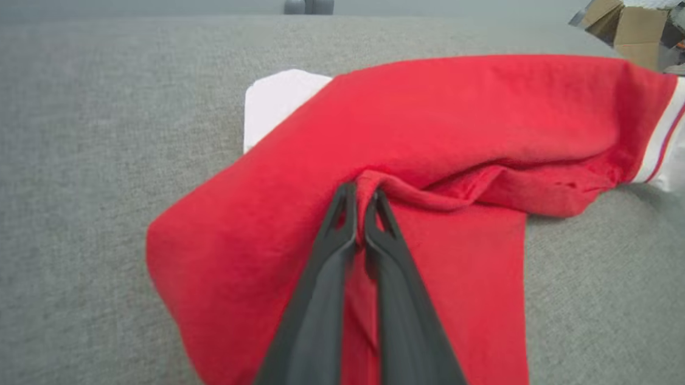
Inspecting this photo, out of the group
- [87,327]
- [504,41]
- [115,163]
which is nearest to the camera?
[87,327]

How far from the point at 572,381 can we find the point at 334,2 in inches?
25.66

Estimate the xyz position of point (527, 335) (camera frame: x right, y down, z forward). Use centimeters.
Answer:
(9.5, 7.3, 15.1)

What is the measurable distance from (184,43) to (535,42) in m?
0.371

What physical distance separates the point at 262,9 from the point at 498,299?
564mm

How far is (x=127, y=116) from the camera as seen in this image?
0.166 m

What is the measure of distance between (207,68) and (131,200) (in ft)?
0.344

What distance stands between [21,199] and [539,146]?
272 mm

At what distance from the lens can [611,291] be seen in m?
0.174

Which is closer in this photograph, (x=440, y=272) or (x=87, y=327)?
(x=87, y=327)

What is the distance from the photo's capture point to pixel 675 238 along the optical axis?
212 millimetres

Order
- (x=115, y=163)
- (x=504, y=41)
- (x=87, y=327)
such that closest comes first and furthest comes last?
(x=87, y=327) → (x=115, y=163) → (x=504, y=41)

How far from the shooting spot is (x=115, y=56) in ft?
0.625

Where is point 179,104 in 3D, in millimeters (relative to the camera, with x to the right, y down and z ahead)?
(-98, -53, 177)

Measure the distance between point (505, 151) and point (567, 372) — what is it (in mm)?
118

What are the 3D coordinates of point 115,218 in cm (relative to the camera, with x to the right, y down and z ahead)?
(-10.3, 1.2, 13.6)

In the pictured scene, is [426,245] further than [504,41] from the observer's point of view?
No

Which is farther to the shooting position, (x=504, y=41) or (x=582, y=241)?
(x=504, y=41)

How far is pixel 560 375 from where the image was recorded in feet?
0.474

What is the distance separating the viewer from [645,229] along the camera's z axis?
209mm

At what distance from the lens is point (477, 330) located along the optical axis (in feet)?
0.464

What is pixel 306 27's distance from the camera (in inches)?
9.86

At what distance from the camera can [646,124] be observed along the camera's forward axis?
18.4 centimetres
